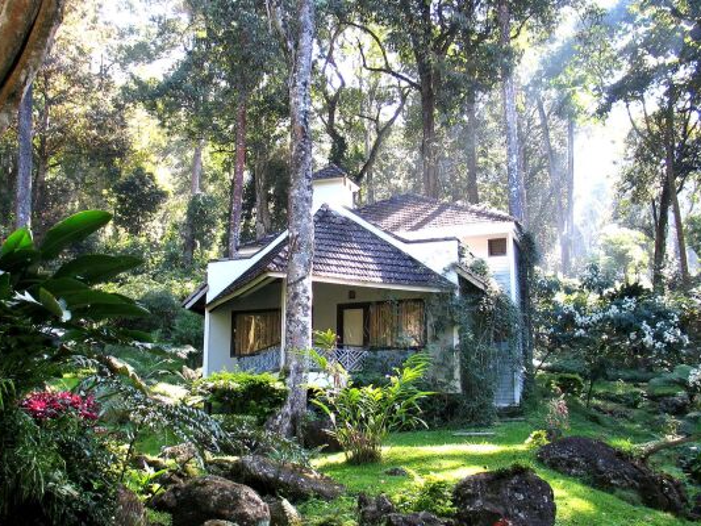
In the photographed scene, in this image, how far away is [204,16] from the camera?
85.3 ft

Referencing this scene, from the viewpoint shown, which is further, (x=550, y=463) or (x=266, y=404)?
(x=266, y=404)

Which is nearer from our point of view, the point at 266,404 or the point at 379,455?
the point at 379,455

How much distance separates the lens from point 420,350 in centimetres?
1717

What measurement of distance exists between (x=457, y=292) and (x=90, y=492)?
13819 mm

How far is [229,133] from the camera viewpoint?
99.2 ft

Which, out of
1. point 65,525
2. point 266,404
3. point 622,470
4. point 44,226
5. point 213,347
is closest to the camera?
point 65,525

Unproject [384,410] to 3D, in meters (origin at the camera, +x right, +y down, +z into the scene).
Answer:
(0.44, 1.91, 9.16)

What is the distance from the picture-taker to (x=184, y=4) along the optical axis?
118 feet

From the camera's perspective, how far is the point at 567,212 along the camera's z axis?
2076 inches

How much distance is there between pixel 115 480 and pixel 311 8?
1019cm

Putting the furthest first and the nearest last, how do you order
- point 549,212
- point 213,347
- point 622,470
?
point 549,212
point 213,347
point 622,470

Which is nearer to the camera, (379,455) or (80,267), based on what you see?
(80,267)

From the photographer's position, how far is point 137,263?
4.42 meters

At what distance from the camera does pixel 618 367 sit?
21.8 m

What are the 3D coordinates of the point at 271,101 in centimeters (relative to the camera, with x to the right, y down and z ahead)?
(-310, -633, 2784)

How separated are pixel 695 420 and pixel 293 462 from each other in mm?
13638

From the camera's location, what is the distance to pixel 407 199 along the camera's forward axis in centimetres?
2455

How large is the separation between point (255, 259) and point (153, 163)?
17993 mm

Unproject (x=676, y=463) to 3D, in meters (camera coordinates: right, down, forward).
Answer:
(5.56, 3.42, 12.19)

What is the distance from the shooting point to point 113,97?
97.7ft

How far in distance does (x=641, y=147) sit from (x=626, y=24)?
18.2 ft

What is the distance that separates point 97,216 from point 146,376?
1.52 meters
